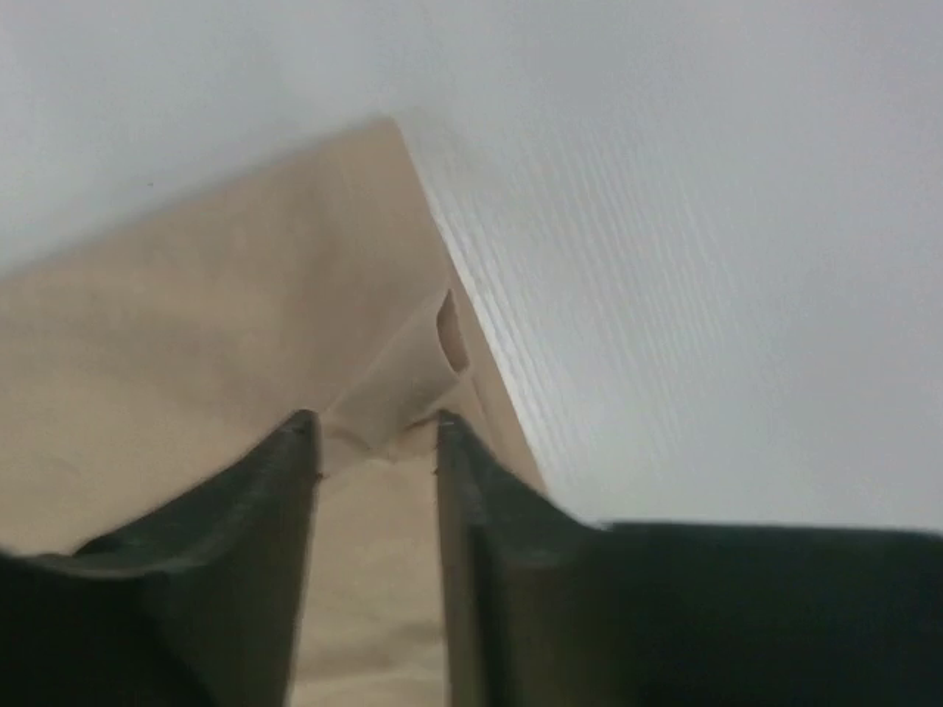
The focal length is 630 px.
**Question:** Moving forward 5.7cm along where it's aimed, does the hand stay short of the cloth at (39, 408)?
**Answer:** no

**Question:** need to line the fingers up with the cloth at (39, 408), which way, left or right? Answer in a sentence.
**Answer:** Relative to the gripper, the cloth at (39, 408) is on the left.

